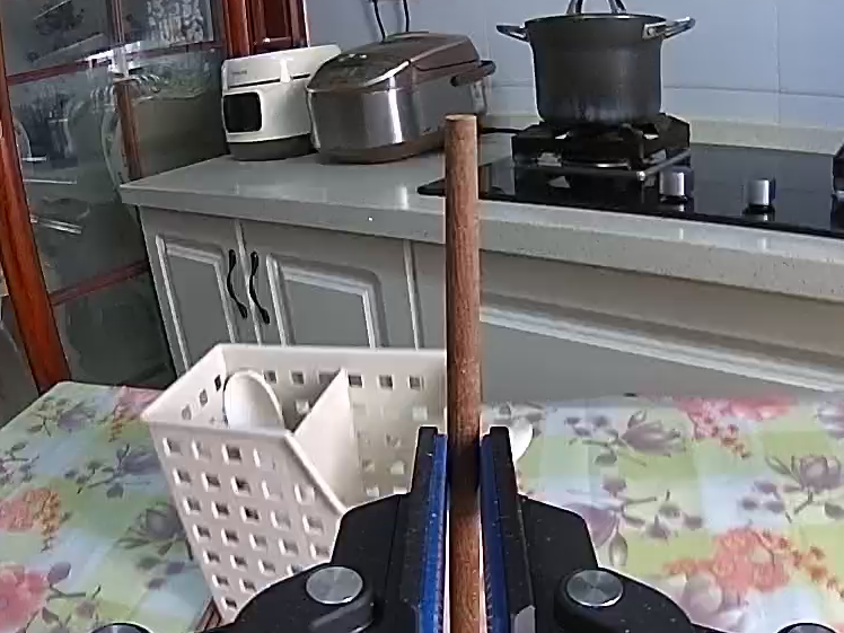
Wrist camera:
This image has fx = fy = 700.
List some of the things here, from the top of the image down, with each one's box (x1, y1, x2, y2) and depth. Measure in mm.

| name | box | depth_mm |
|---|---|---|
| silver rice cooker | [307, 32, 495, 162] | 1162 |
| white kitchen appliance | [221, 45, 342, 160] | 1329 |
| white plastic utensil basket | [142, 344, 447, 621] | 310 |
| white spoon | [222, 369, 287, 431] | 375 |

